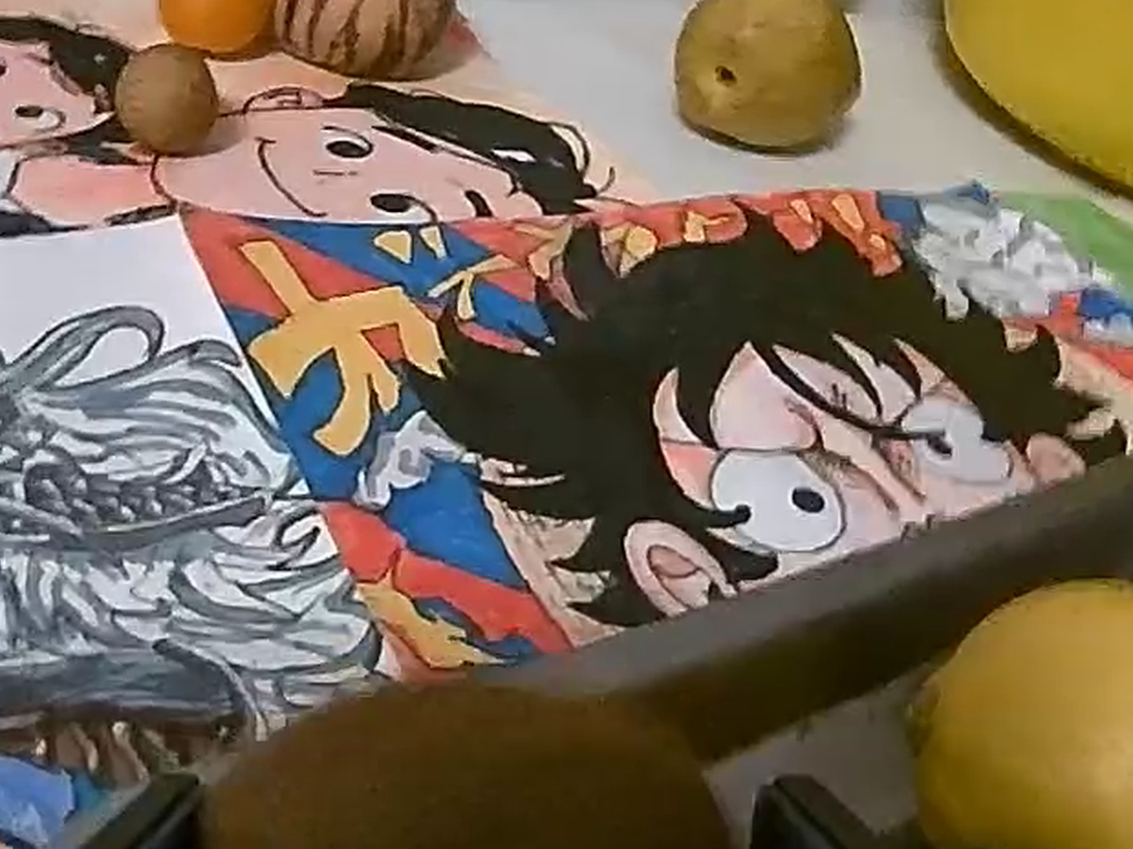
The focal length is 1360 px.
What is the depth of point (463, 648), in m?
0.219
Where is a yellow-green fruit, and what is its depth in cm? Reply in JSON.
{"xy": [764, 61], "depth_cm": 37.2}
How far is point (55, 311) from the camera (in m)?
0.256
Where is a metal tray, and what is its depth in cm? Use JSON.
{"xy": [934, 597], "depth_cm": 24.2}
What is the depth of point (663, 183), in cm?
36.8
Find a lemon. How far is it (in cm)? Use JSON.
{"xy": [1108, 734], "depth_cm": 16.5}
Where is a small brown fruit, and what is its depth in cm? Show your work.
Location: (169, 97)
Endpoints: (143, 150), (193, 50)
Apparent size = √((193 - 143)² + (150 - 50)²) = 112 px
Physical size ≈ 2.7 cm
Depth = focal length · physical size / apparent size = 1360 · 2.7 / 112 = 32.8 cm
